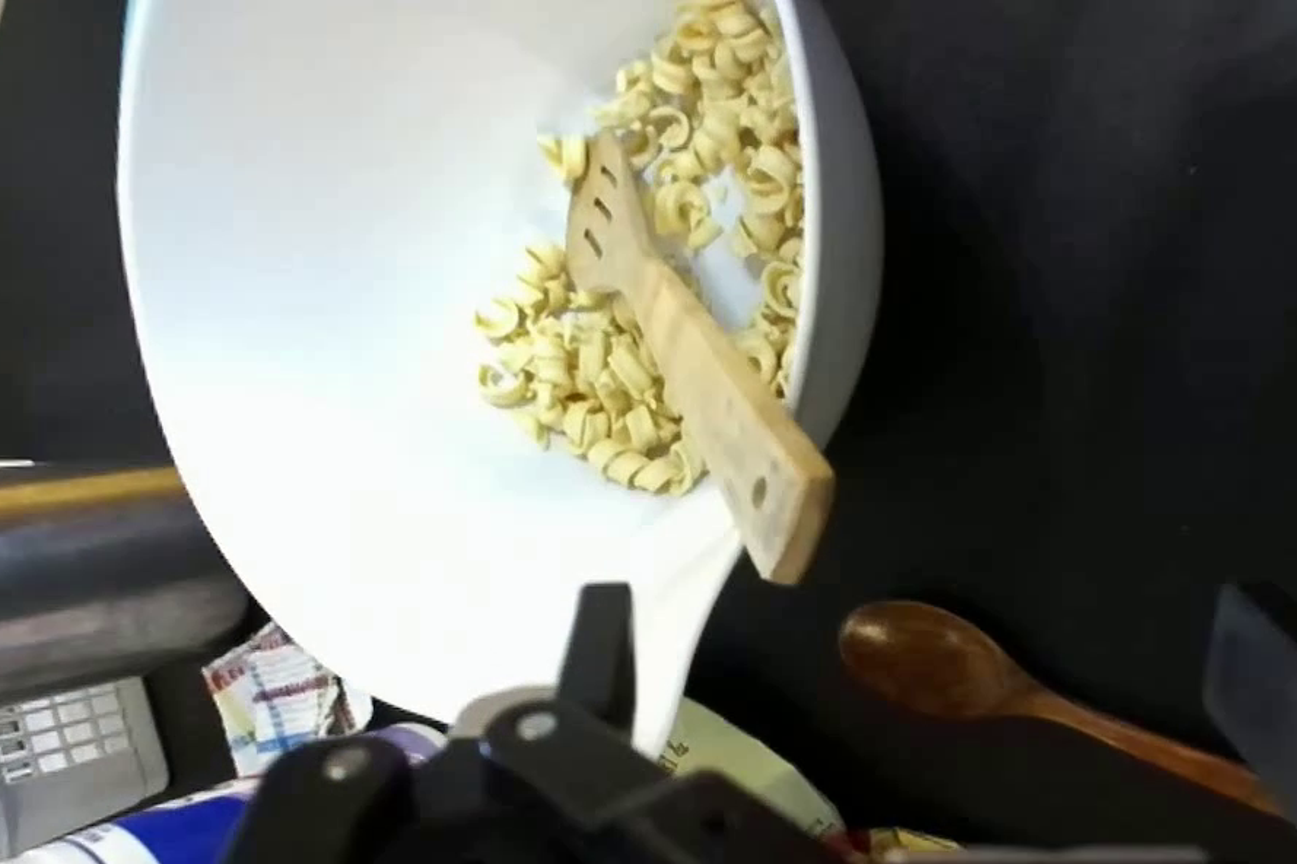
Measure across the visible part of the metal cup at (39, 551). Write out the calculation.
Real size: about 12.7 cm
Endpoints: (20, 465), (71, 688)
Size in the image = sqrt((71 - 20)^2 + (688 - 465)^2) = 229 px
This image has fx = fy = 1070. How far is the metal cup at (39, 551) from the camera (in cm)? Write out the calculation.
Depth = focal length * real size / size in the image = 1070 * 12.7 / 229 = 59.3 cm
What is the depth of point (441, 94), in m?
0.417
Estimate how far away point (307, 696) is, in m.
0.605
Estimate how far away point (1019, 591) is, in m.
0.370
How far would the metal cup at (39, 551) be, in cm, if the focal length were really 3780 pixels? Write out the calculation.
Depth = focal length * real size / size in the image = 3780 * 12.7 / 229 = 209.6 cm
